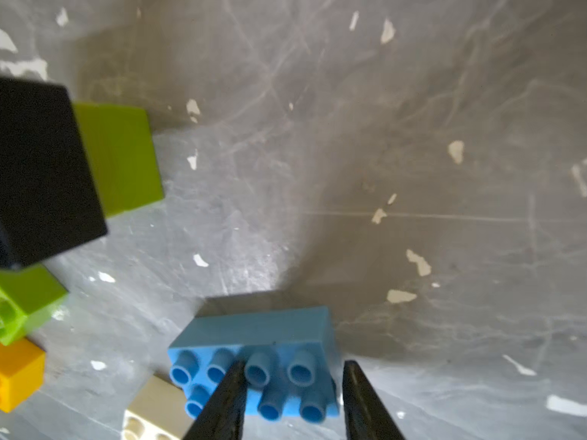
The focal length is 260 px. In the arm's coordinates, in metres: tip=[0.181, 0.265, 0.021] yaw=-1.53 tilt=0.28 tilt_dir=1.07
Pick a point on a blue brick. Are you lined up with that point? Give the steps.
Blue brick: pixel (256, 347)
Spot straight below the gripper: (291, 375)
Error right in the picture: about -0.012 m
Error up in the picture: about 0.013 m
Picture right, in the arm's axes = (cos(yaw), sin(yaw)) = (cos(-1.53), sin(-1.53)) = (0.041, -0.999)
Picture up, in the arm's axes = (-sin(yaw), cos(yaw)) = (0.999, 0.041)
Move = error right * picture right + error up * picture up = -0.012 * (0.041, -0.999) + 0.013 * (0.999, 0.041) = (0.012, 0.013) m
Goal = tip + move = (0.181, 0.265) + (0.012, 0.013) = (0.193, 0.278) m
Distance to move = sqrt(0.012^2 + 0.013^2) = 0.018 m
Lined up (within 0.02 m)? 0.018 < 0.02, so yes
